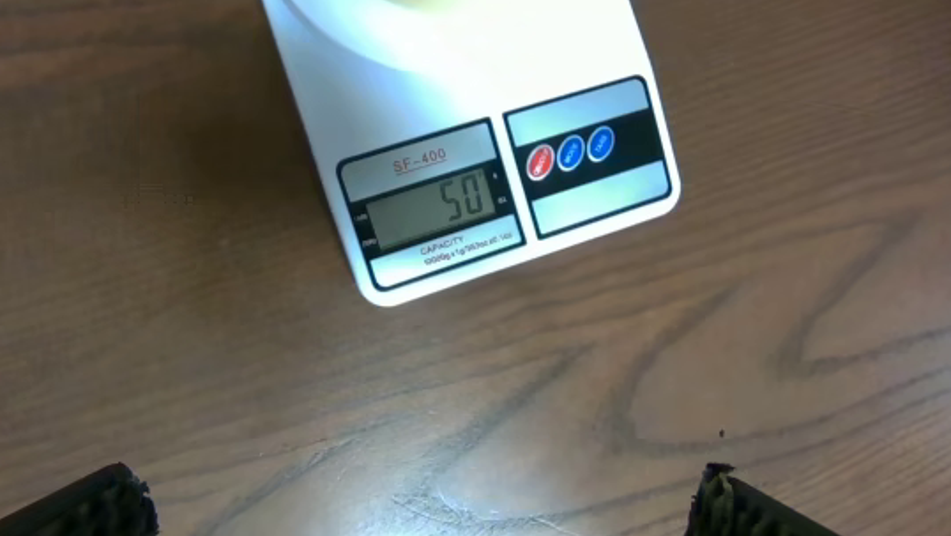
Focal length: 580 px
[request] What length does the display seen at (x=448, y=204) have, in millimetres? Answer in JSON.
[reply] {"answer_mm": 50}
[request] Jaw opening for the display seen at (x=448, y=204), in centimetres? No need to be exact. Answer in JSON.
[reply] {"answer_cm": 2}
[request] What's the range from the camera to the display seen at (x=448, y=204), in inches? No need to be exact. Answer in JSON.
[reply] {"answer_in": 9}
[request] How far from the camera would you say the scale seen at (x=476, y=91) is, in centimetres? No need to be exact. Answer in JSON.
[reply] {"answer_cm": 24}
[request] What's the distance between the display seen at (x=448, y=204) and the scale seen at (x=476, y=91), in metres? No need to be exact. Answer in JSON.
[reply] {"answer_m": 0.05}
